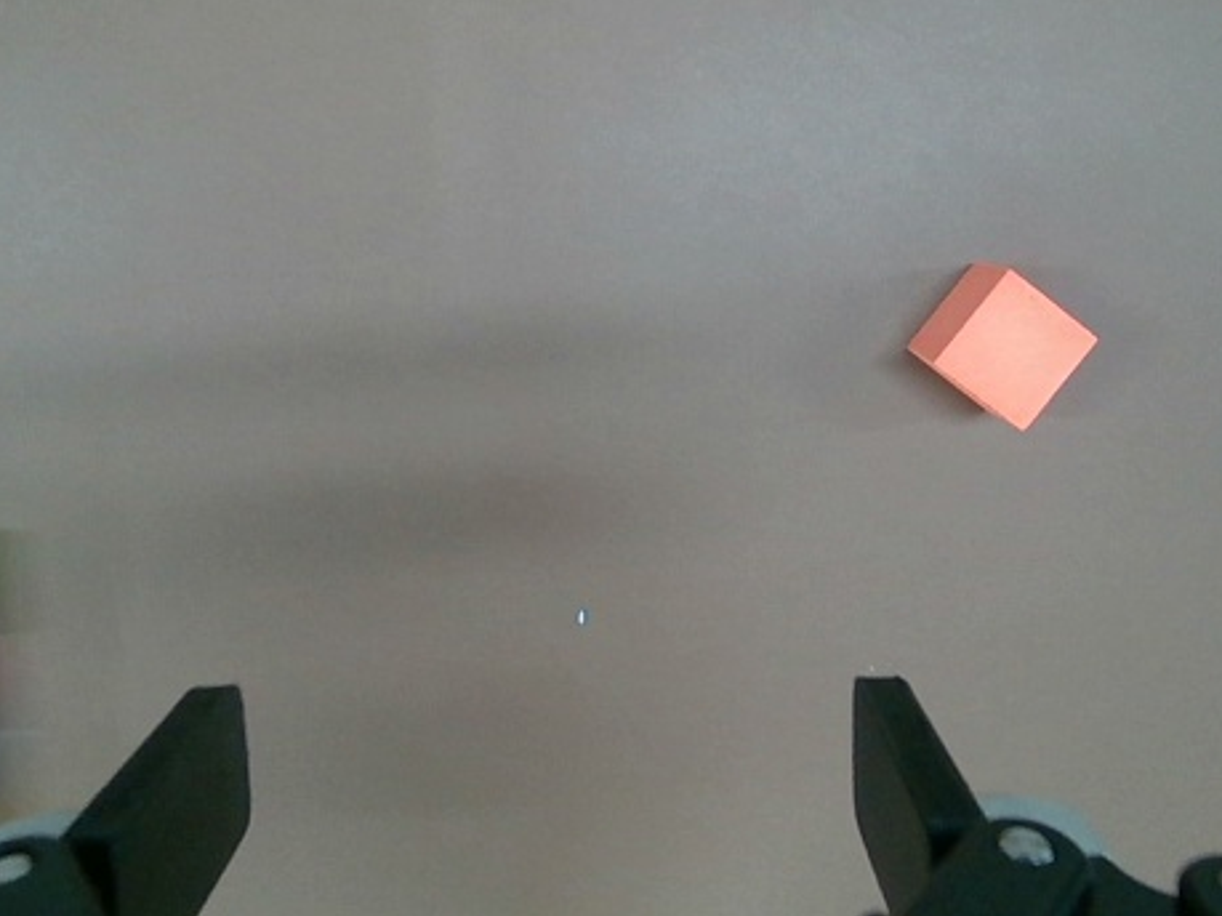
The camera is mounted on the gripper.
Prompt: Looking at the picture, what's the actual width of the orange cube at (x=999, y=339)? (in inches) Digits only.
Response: 2.9

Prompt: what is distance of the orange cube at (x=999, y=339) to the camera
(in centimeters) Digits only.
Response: 52.7

